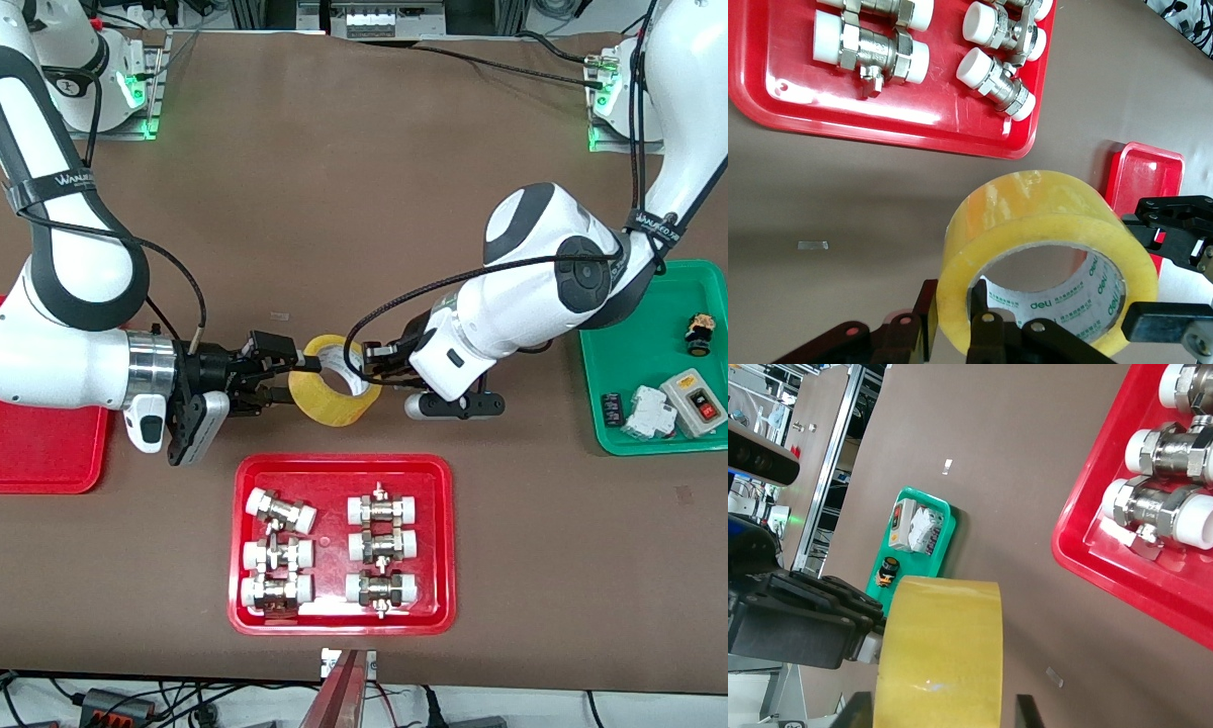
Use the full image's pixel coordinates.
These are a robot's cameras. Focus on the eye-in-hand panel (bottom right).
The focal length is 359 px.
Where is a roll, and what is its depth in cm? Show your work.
Location: (938, 663)
Edges: (876, 687), (1002, 694)
Size in pixels = sqrt((1002 - 876)^2 + (694 - 687)^2) = 126 px
True size ≈ 5.0 cm
Depth = focal length * true size / size in pixels = 359 * 5.0 / 126 = 14.2 cm
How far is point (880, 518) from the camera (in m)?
0.98
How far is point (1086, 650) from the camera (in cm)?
38.5
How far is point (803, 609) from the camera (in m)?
0.20
